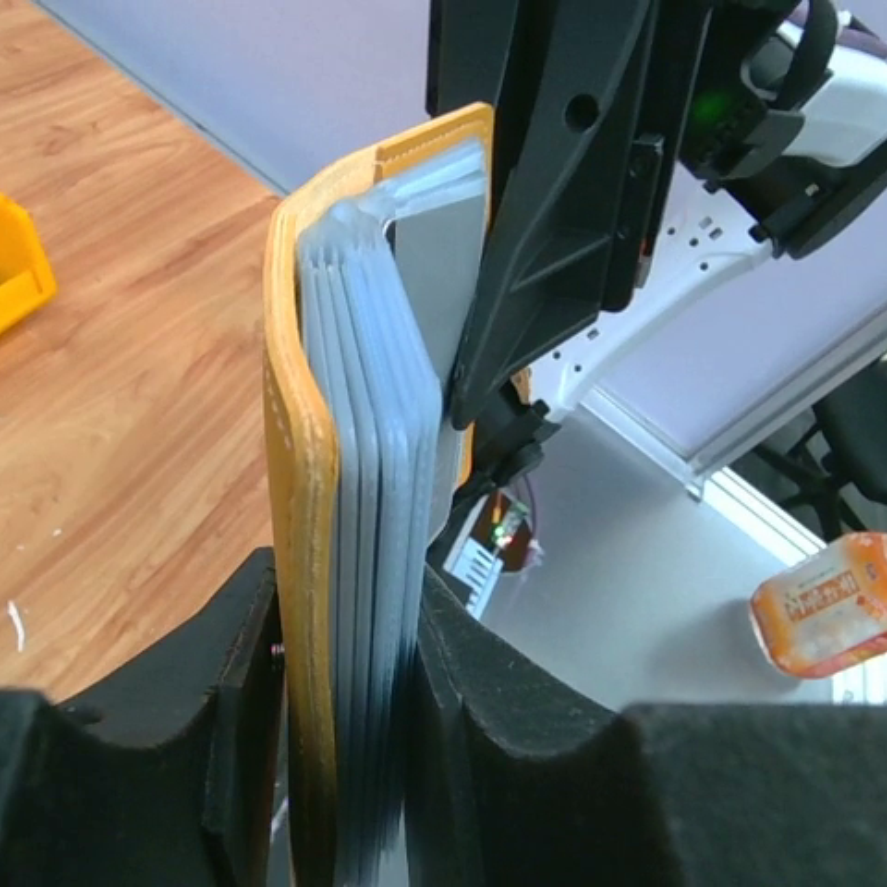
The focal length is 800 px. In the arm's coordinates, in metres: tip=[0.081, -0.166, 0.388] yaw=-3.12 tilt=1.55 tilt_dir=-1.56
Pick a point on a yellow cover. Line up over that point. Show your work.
Yellow cover: pixel (298, 425)
Going straight down, the gripper lands: below the picture
Gap right in the picture ≈ -0.031 m
Gap up in the picture ≈ -0.026 m, after correcting for the viewing angle (in raw pixels, the point is above the landing spot)
Picture right, in the arm's axes = (cos(yaw), sin(yaw)) = (cos(-3.12), sin(-3.12)) = (-1.000, -0.022)
Picture up, in the arm's axes = (-sin(yaw), cos(yaw)) = (0.022, -1.000)
Move = gap right · picture right + gap up · picture up = -0.031 · (-1.000, -0.022) + (-0.026) · (0.022, -1.000) = (0.030, 0.027) m
Goal = tip + move = (0.081, -0.166) + (0.030, 0.027) = (0.111, -0.139) m
Length of the move = √(0.030² + 0.027²) = 0.040 m
Already lined up (within 0.02 m)? 0.040 ≥ 0.02, so no
